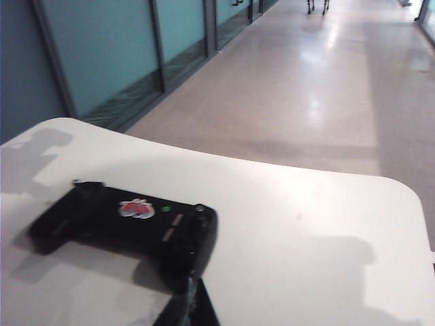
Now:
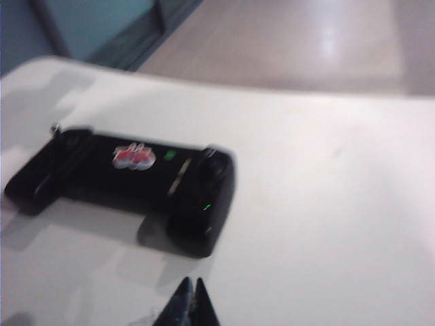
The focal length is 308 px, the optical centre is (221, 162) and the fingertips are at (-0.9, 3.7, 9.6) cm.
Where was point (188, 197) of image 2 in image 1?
[178, 244]
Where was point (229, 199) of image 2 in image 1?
[211, 247]
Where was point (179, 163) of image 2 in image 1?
[173, 216]
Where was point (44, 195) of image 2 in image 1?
[59, 237]
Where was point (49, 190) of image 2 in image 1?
[63, 233]
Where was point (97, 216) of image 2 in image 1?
[100, 257]
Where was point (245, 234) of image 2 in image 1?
[221, 278]
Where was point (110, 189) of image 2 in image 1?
[116, 234]
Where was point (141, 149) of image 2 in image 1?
[143, 204]
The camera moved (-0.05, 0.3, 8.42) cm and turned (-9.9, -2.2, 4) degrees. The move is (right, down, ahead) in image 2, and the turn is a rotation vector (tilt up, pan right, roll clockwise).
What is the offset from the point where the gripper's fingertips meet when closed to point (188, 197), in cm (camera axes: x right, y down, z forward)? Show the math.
Match in image 1: (178, 244)
Lens distortion: small
Without the rotation = (178, 244) rotated by (9.9, 2.2, -4) degrees = (195, 191)
Disparity in x = 195 − 188 = 7 px, too small to triangulate
Depth ≈ 26.9 cm
Right of the camera = (x − centre x) × depth / focal length = (188 − 221) × 26.9 / 308 = -2.9 cm
Down from the camera = (y − centre y) × depth / focal length = (197 − 162) × 26.9 / 308 = 3.1 cm
From the fingertips = (right, down, depth) − fingertips = (-2.9, 3.1, 26.9) − (-0.9, 3.7, 9.6) = (-2.0, -0.6, 17.3) cm
If I closed now, would that point be between the fingertips? no
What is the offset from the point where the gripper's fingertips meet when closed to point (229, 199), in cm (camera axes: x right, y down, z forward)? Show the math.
Match in image 1: (211, 247)
Lens distortion: small
Without the rotation = (211, 247) rotated by (9.9, 2.2, -4) degrees = (227, 192)
Disparity in y = 192 − 199 = -7 px, too small to triangulate
Depth ≈ 29.5 cm
Right of the camera = (x − centre x) × depth / focal length = (229 − 221) × 29.5 / 308 = 0.8 cm
Down from the camera = (y − centre y) × depth / focal length = (199 − 162) × 29.5 / 308 = 3.5 cm
From the fingertips = (right, down, depth) − fingertips = (0.8, 3.5, 29.5) − (-0.9, 3.7, 9.6) = (1.7, -0.2, 19.9) cm
If I closed now, would that point be between the fingertips? no
